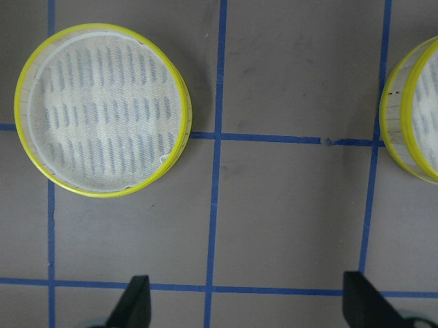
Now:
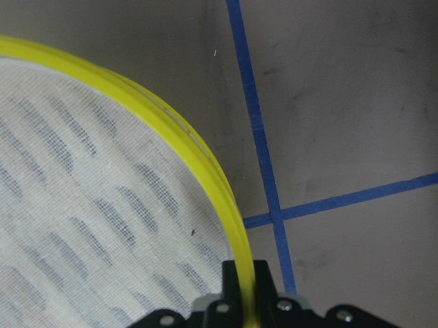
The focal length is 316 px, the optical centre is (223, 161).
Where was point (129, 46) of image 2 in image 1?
[161, 19]
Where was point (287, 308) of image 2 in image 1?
on the gripper
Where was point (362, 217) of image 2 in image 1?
[266, 151]
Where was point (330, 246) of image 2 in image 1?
[244, 162]
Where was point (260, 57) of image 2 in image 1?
[230, 44]
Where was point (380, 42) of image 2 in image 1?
[299, 53]
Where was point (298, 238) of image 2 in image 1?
[227, 152]
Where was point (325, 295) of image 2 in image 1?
[234, 191]
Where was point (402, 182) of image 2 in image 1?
[295, 137]
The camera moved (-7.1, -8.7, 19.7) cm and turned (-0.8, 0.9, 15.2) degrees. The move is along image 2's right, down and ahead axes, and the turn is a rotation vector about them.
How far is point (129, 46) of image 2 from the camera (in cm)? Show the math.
Same point in image 1: (161, 19)
Lens distortion: small
Without the rotation = (161, 19) rotated by (0.8, -0.9, -15.2) degrees = (119, 35)
Parallax in y = 35 - 46 = -11 px
Pixels from centre = 35 - 161 = -126 px
Depth = (focal length * move down - pixels from centre * move ahead) / parallax = (316 * (-8.7) - (-126) * 19.7) / (-11) = (-2749.2 - (-2482.2)) / (-11) = -267 / (-11) = 24.3 cm
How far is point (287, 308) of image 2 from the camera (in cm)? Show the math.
Same point in image 1: it moves with the camera, so can't triangulate
Depth by eye ≈ 11.1 cm
